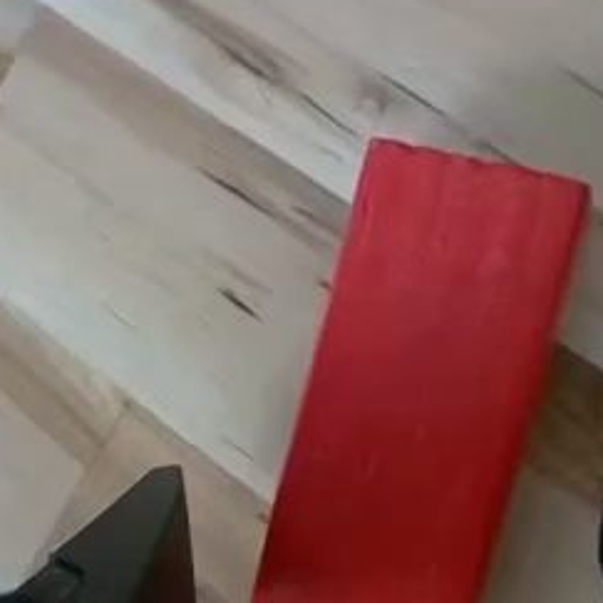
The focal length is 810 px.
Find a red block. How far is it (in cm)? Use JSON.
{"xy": [413, 465], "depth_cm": 9.9}
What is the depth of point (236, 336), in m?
0.12
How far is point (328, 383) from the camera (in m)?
0.10
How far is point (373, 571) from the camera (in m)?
0.10
